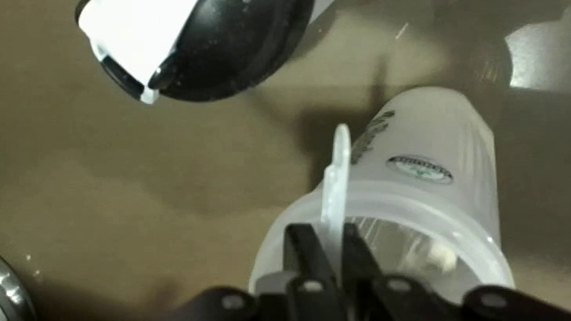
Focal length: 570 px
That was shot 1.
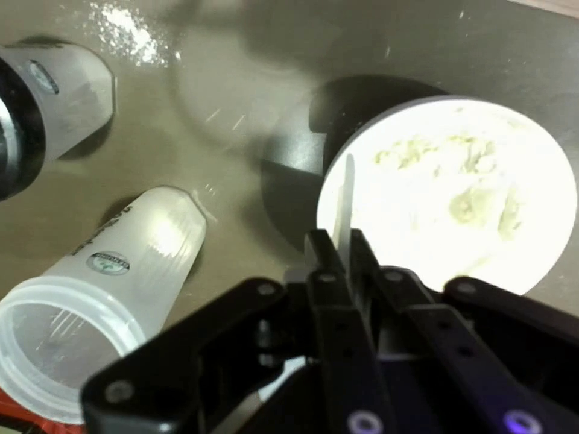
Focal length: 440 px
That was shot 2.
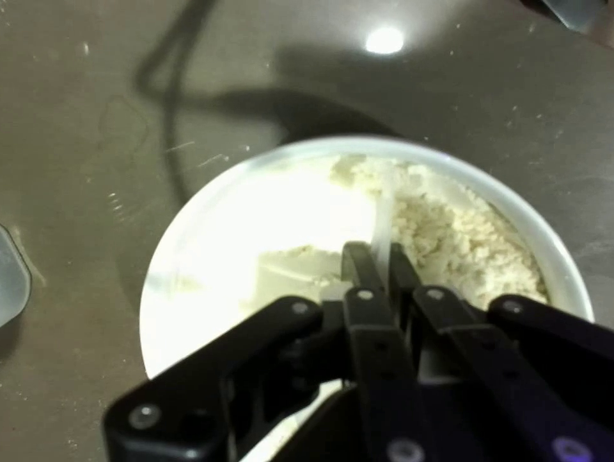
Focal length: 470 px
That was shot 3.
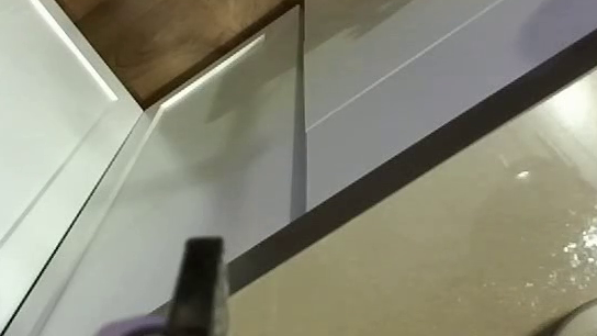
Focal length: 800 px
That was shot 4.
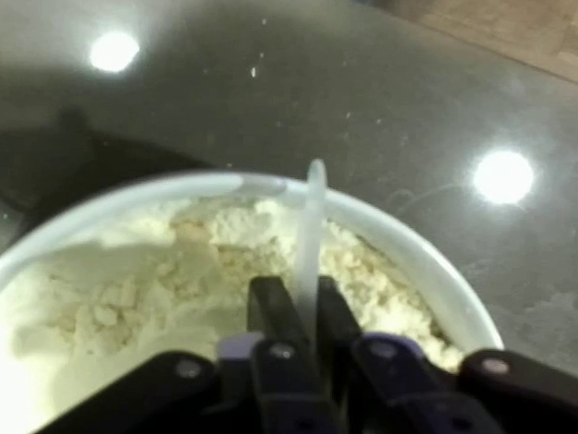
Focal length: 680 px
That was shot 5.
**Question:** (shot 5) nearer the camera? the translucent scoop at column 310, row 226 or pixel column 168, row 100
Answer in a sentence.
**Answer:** Between the translucent scoop at column 310, row 226 and pixel column 168, row 100, the lens is nearest to the translucent scoop at column 310, row 226.

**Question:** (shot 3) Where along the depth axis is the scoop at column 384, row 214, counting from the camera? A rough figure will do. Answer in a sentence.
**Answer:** In camera coordinates, the scoop at column 384, row 214 has a depth of 179 mm.

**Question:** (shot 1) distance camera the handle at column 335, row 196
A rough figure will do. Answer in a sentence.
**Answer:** Looking through the camera, the handle at column 335, row 196 is about 169 mm away.

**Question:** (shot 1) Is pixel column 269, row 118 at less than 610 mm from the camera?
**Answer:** Yep.

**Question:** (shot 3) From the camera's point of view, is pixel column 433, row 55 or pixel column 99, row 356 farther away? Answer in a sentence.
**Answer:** Of the pair pixel column 99, row 356 and pixel column 433, row 55, the one farther out is pixel column 99, row 356.

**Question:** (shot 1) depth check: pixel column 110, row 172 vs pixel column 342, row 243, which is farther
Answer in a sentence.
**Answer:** From the camera's viewpoint, the farther of pixel column 110, row 172 and pixel column 342, row 243 is pixel column 110, row 172.

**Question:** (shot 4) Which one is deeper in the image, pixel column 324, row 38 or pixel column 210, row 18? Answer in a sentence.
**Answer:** Comparing how far pixel column 210, row 18 and pixel column 324, row 38 are from the camera, the farther is pixel column 210, row 18.

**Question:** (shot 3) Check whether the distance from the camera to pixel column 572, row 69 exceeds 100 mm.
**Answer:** Yep.

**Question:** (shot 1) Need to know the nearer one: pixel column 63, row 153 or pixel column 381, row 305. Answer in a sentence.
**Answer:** Out of pixel column 63, row 153 and pixel column 381, row 305, closest to the camera is pixel column 381, row 305.

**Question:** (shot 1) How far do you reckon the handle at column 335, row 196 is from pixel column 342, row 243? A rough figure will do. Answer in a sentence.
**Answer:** The 3D distance between the handle at column 335, row 196 and pixel column 342, row 243 comes to 17 mm.

